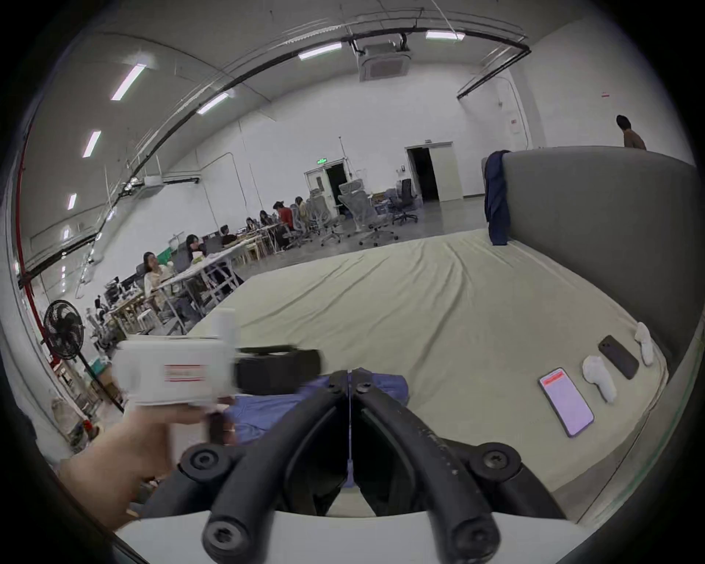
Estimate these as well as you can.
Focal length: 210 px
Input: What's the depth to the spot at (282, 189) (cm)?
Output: 682 cm
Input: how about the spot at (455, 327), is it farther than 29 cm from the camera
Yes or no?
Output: Yes
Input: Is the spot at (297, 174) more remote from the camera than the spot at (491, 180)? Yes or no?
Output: Yes
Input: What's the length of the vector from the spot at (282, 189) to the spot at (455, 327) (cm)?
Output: 773 cm
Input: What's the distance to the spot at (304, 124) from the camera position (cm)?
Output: 577 cm
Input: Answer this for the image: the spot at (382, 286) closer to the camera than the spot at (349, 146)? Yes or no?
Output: Yes
